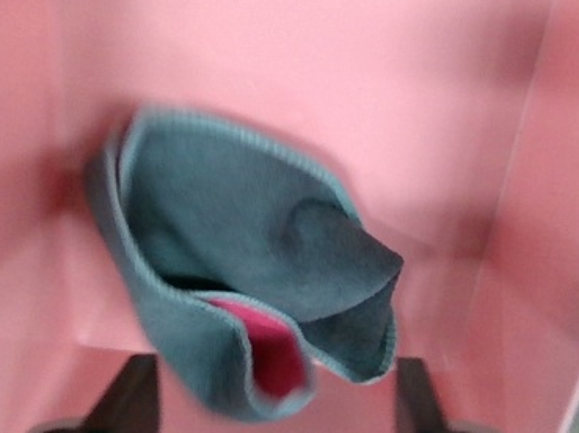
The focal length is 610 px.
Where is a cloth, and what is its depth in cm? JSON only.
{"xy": [240, 259], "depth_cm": 29.0}
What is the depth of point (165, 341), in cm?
30.9
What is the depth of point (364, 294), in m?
0.30
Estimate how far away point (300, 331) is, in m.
0.31
